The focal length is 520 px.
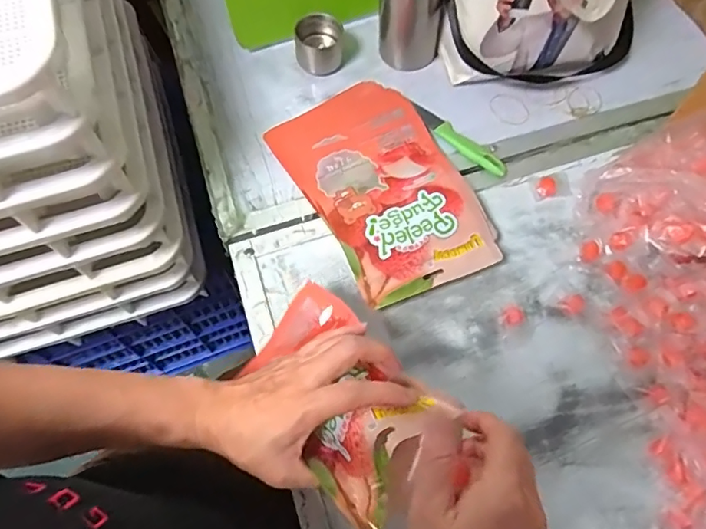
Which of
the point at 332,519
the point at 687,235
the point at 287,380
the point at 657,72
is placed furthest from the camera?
the point at 657,72

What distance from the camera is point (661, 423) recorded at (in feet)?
1.612

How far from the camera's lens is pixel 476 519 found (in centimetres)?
29.5

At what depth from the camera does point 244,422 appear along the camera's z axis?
1.270 ft

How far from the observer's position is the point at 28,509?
261mm

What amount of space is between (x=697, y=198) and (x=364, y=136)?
356 mm

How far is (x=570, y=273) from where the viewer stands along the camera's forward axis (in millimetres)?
572

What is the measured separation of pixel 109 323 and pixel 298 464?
47.7 cm

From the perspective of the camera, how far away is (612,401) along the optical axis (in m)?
0.509

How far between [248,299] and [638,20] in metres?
0.632

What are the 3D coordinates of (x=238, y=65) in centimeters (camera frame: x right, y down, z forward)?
(-15.4, -26.7, 70.3)

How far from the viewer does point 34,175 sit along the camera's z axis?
47.7 cm

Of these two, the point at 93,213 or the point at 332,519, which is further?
the point at 93,213

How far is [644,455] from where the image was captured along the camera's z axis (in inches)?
19.18

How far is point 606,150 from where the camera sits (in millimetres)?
635

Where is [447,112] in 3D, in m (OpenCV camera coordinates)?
(0.121, -0.195, 0.671)

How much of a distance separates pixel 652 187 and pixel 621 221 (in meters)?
0.055

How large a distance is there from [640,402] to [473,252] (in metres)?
0.217

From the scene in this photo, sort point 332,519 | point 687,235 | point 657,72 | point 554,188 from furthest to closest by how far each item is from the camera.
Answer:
point 657,72 > point 554,188 > point 687,235 > point 332,519

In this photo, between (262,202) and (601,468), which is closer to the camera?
(601,468)

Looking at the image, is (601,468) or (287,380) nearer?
(287,380)

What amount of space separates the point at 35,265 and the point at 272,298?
26.7 cm

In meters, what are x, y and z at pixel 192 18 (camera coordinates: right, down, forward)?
(-0.228, -0.348, 0.741)
